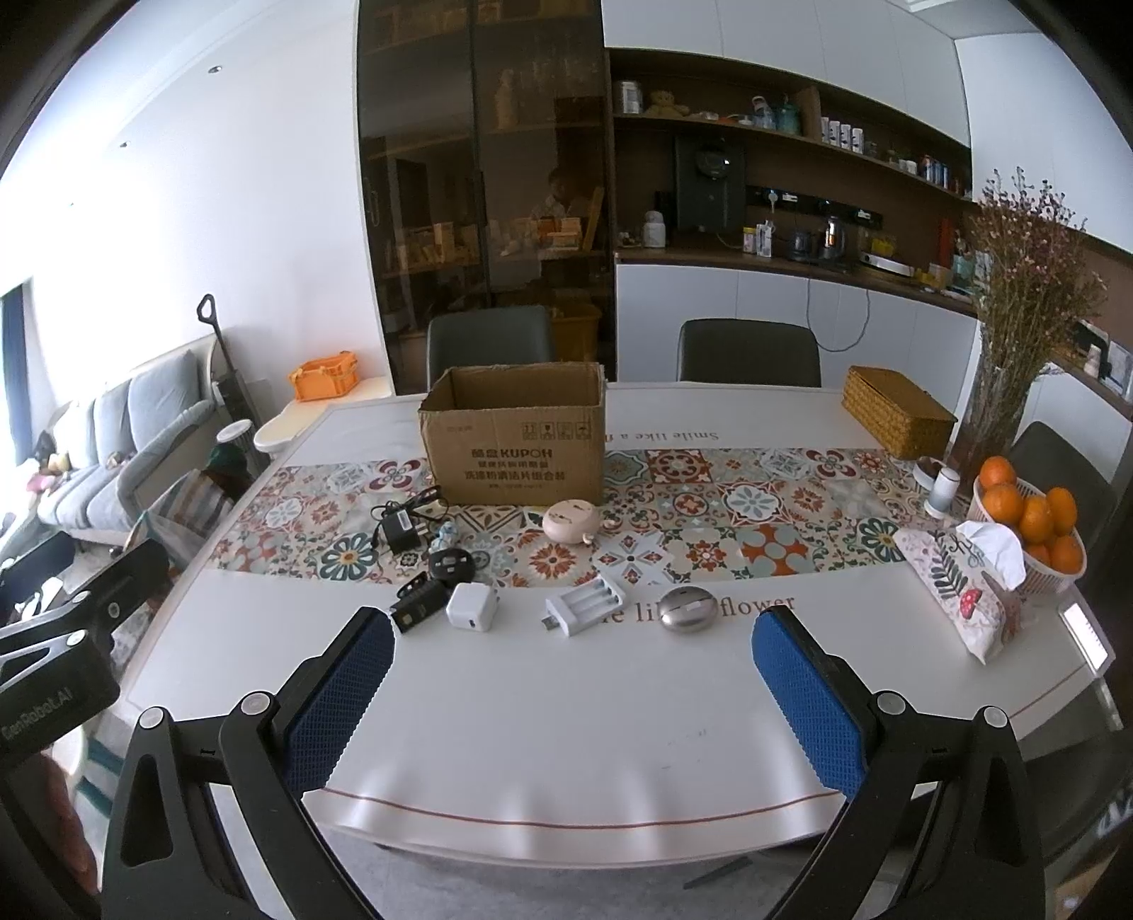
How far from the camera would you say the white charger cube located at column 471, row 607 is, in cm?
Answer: It's 42.3 cm away.
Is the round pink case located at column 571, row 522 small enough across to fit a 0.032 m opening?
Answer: No
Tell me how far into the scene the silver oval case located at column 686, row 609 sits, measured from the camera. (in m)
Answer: Around 0.408 m.
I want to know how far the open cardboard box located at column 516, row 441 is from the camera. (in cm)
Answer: The camera is 53.2 cm from the open cardboard box located at column 516, row 441.
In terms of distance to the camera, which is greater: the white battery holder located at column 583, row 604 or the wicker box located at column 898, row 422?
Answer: It would be the wicker box.
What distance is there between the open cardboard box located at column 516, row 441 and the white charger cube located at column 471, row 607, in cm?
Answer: Just about 21.2 cm.
